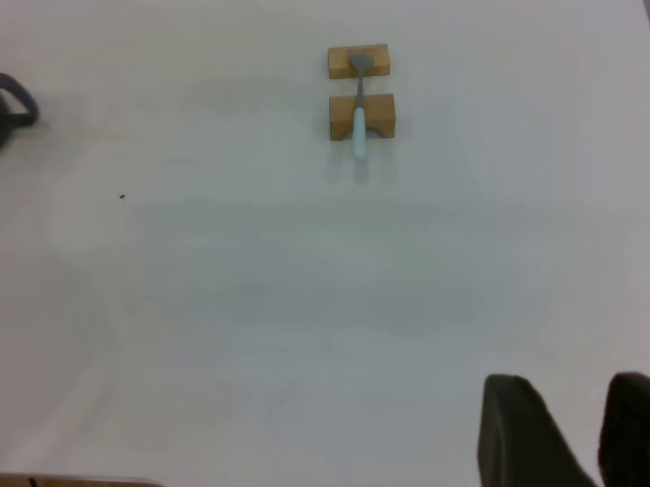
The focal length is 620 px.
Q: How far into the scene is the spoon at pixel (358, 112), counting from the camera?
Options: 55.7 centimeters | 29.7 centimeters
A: 55.7 centimeters
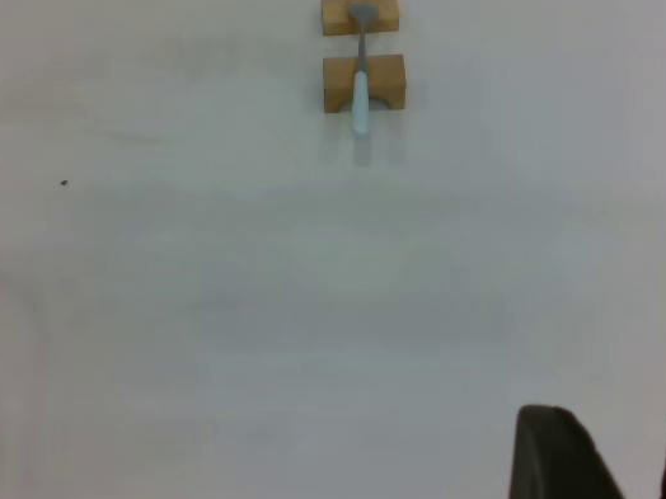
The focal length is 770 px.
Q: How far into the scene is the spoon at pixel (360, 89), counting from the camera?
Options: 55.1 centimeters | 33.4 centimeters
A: 55.1 centimeters
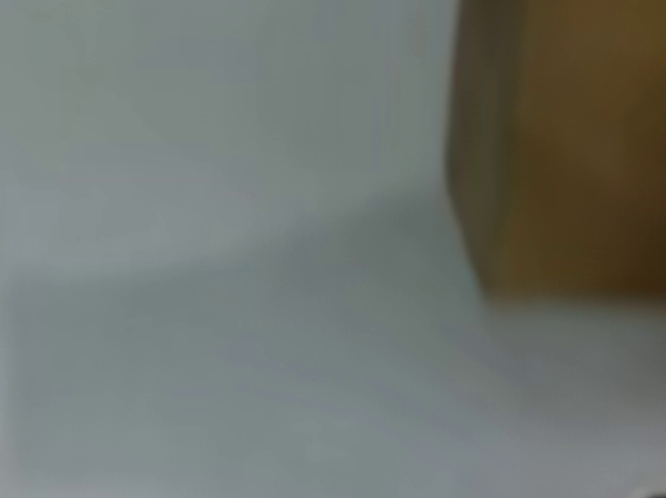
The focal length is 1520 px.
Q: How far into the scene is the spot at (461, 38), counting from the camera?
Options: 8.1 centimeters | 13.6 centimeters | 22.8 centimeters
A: 13.6 centimeters
